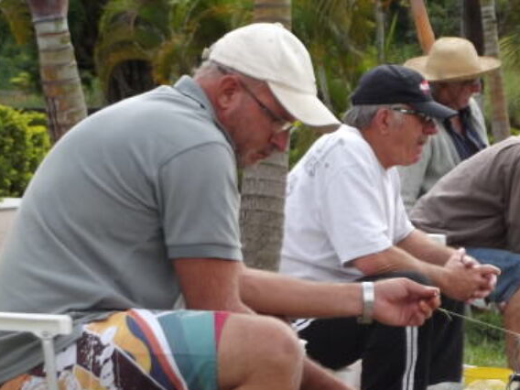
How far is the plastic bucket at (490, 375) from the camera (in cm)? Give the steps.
Edges: (463, 375), (512, 372)
True span ~ 17.3 cm
Apparent span = sqrt((512 - 463)**2 + (375 - 372)**2) = 49 px
Focal length ~ 2740 px
Distance from the camera = focal length * true span / apparent span = 2740 * 17.3 / 49 = 967.4 cm
